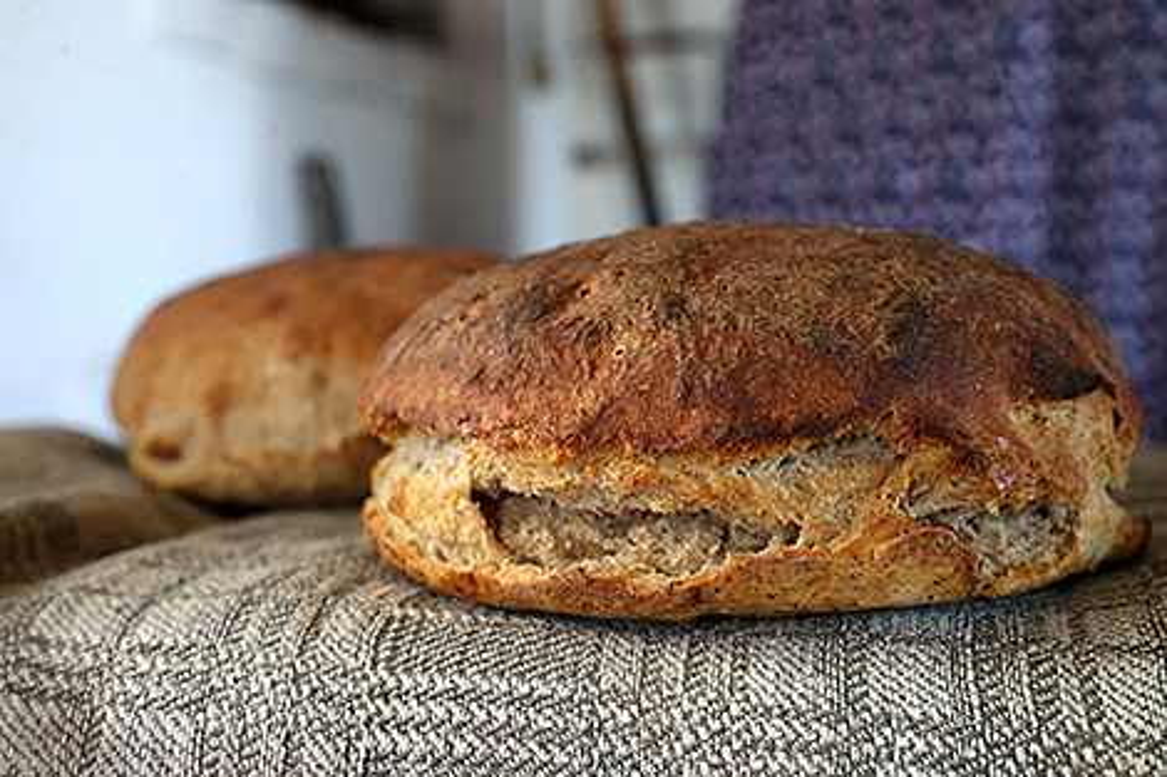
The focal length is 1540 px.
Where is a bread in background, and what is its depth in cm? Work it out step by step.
Pixel: (271, 373)
Edges: (132, 467), (475, 254)
Size in pixels = sqrt((475 - 132)**2 + (467 - 254)**2) = 404 px
Physical size ~ 20.0 cm
Depth = focal length * physical size / size in pixels = 1540 * 20.0 / 404 = 76.2 cm
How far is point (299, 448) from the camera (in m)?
0.739
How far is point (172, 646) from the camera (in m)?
0.556
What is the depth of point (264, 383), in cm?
74.9
